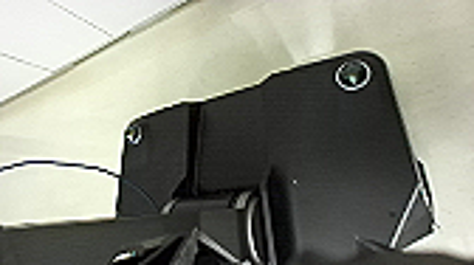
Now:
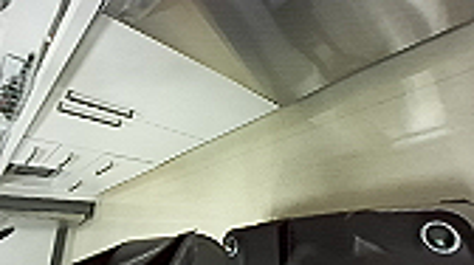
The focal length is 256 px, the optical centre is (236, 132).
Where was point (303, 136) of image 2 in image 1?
[225, 28]
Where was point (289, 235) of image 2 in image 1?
[201, 117]
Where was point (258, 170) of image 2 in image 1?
[173, 70]
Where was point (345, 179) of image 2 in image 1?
[265, 69]
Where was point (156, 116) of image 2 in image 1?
out of view
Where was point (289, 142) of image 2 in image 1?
[209, 35]
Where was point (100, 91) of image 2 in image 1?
out of view
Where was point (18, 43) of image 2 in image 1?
out of view
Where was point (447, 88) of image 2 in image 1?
out of view
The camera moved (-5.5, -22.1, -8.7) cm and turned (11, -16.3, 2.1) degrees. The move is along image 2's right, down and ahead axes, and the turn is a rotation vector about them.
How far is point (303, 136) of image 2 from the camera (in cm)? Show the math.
In image 1: (225, 28)
Lens distortion: small
With the camera's turn undone = (225, 28) rotated by (-11, 16.3, -2.1) degrees = (295, 79)
Parallax in y = 79 − 136 = -57 px
Pixels from centre = 79 − 132 = -53 px
Depth = (focal length × move down − pixels from centre × move ahead) / parallax = (256 × (-22.1) − (-53) × (-8.7)) / (-57) = (-5657.6 − 461.1) / (-57) = -6118.7 / (-57) = 107.3 cm
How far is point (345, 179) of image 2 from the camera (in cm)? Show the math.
In image 1: (265, 69)
Lens distortion: small
With the camera's turn undone = (265, 69) rotated by (-11, 16.3, -2.1) degrees = (340, 114)
Parallax in y = 114 − 179 = -65 px
Pixels from centre = 114 − 132 = -18 px
Depth = (focal length × move down − pixels from centre × move ahead) / parallax = (256 × (-22.1) − (-18) × (-8.7)) / (-65) = (-5657.6 − 156.6) / (-65) = -5814.2 / (-65) = 89.4 cm
